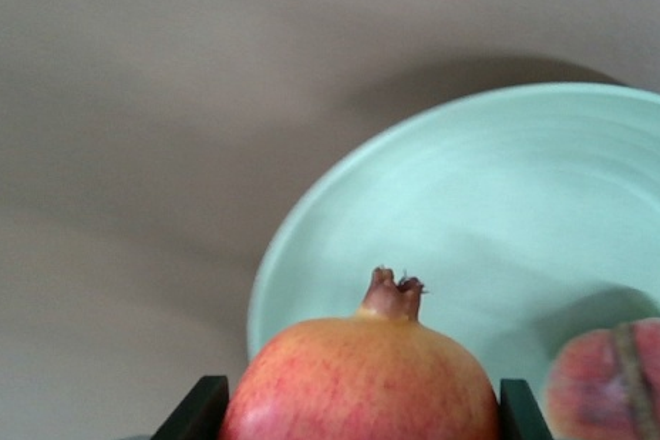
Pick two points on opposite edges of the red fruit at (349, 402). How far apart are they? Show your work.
Physical size ≈ 6.4 cm
Edges: (231, 402), (495, 402)
Size in pixels = 495 − 231 = 264 px
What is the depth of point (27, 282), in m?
0.24
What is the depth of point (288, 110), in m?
0.21
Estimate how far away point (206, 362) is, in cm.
26.0
